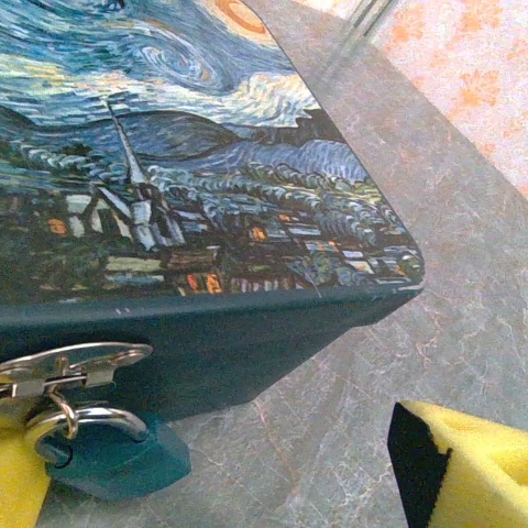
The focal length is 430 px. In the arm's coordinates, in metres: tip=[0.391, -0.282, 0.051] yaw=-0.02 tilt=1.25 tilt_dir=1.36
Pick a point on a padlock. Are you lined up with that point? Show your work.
Padlock: pixel (116, 457)
Spot straight below the gripper: (188, 447)
Gap right in the picture ≈ -0.019 m
Gap up in the picture ≈ -0.006 m
Picture right, in the arm's axes = (cos(yaw), sin(yaw)) = (cos(-0.02), sin(-0.02)) = (1.000, -0.020)
Picture up, in the arm's axes = (-sin(yaw), cos(yaw)) = (0.020, 1.000)
Move = gap right * picture right + gap up * picture up = -0.019 * (1.000, -0.020) + (-0.006) * (0.020, 1.000) = (-0.019, -0.006) m
Goal = tip + move = (0.391, -0.282) + (-0.019, -0.006) = (0.372, -0.288) m
Distance to move = sqrt((-0.019)^2 + (-0.006)^2) = 0.01992 m
Lined up (within 0.02 m)? 0.01992 < 0.02, so yes
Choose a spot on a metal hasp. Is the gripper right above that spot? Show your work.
Metal hasp: pixel (65, 365)
Spot straight below the gripper: (188, 447)
Gap right in the picture ≈ -0.037 m
Gap up in the picture ≈ -0.006 m (as if seen from straight overhead; perspective puts the point's pixel above the landing spot)
Picture right, in the arm's axes = (cos(yaw), sin(yaw)) = (cos(-0.02), sin(-0.02)) = (1.000, -0.020)
Picture up, in the arm's axes = (-sin(yaw), cos(yaw)) = (0.020, 1.000)
Move = gap right * picture right + gap up * picture up = -0.037 * (1.000, -0.020) + (-0.006) * (0.020, 1.000) = (-0.037, -0.005) m
Goal = tip + move = (0.391, -0.282) + (-0.037, -0.005) = (0.354, -0.287) m
Distance to move = sqrt((-0.037)^2 + (-0.005)^2) = 0.037 m
Lined up (within 0.02 m)? 0.037 >= 0.02, so no
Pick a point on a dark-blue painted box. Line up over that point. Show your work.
Dark-blue painted box: pixel (143, 165)
Spot straight below the gripper: (188, 447)
Gap right in the picture ≈ -0.034 m
Gap up in the picture ≈ 0.029 m
Picture right, in the arm's axes = (cos(yaw), sin(yaw)) = (cos(-0.02), sin(-0.02)) = (1.000, -0.020)
Picture up, in the arm's axes = (-sin(yaw), cos(yaw)) = (0.020, 1.000)
Move = gap right * picture right + gap up * picture up = -0.034 * (1.000, -0.020) + 0.029 * (0.020, 1.000) = (-0.033, 0.030) m
Goal = tip + move = (0.391, -0.282) + (-0.033, 0.030) = (0.358, -0.252) m
Distance to move = sqrt((-0.033)^2 + 0.030^2) = 0.045 m
Already lined up (within 0.02 m)? 0.045 >= 0.02, so no
